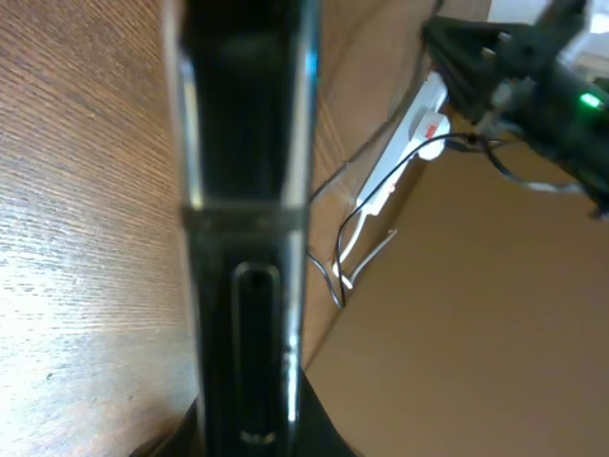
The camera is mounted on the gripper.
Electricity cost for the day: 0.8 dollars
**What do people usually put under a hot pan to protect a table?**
A trivet or heat-proof mat

**Quick one: depth of the point at [335, 56]? In cm, please.**
31.1cm.

**Does the point at [354, 314] lie farther from the camera than the point at [31, 92]?**
Yes.

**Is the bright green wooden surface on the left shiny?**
The wooden surface on the left is brown, not green, and it does reflect some light.

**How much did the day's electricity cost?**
The day's electricity cost 0.8 dollars.

**What's the z-distance of the socket @ [407, 141] from the camera? In cm, please.**
55.9cm.

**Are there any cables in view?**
Yes, there are cables near the wall.

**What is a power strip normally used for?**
Powering several devices from one outlet

